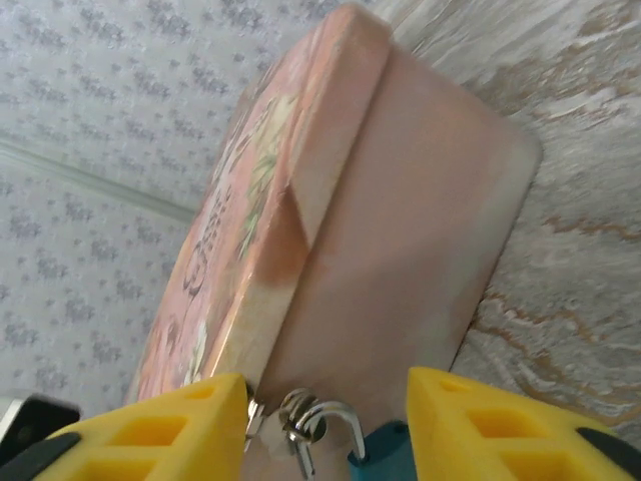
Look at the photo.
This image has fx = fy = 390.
1. What translation, sideways and vertical only, points the jaws at the padlock at pixel (389, 463), in centimeters? Roughly is fine.
2 cm to the right; 4 cm down
2. Tell me the distance from the viewpoint to the padlock at pixel (389, 463). In centimeters, please. Roughly is fine.
~12 cm
